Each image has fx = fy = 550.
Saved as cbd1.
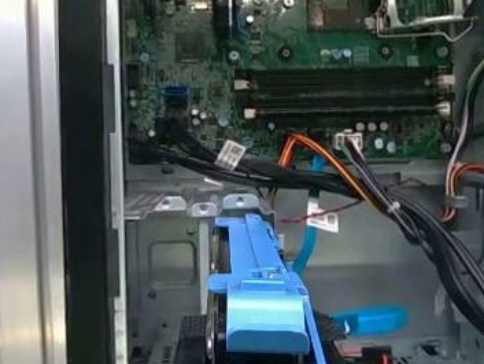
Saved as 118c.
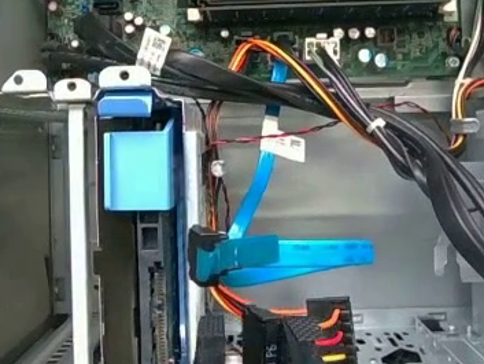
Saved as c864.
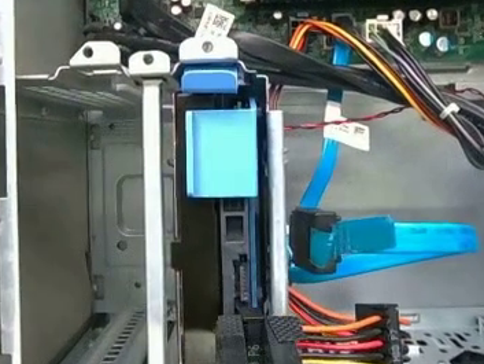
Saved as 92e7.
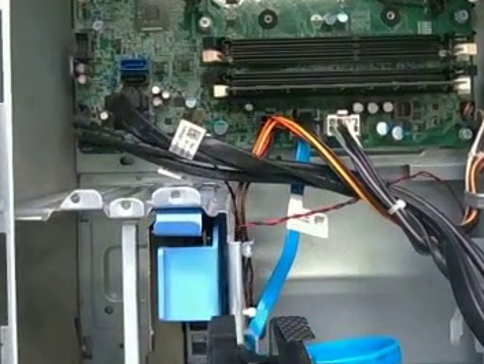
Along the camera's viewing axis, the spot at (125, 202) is 19.5 cm out.
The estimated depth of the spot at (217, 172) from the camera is 27.6 cm.
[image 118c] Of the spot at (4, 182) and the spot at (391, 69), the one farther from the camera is the spot at (391, 69).
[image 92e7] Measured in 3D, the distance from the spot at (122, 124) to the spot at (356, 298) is 18.8 cm.
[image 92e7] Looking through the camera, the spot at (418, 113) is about 33.5 cm away.
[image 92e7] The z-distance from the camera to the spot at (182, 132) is 26.3 cm.
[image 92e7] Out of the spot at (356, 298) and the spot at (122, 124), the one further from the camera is the spot at (356, 298).
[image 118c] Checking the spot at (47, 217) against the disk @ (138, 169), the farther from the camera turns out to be the spot at (47, 217).
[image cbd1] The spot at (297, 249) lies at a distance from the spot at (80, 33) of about 24.9 cm.
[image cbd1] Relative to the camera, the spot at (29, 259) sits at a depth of 42.3 cm.
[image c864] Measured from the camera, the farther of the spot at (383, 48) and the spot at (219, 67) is the spot at (383, 48).
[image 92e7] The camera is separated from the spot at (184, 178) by 28.3 cm.
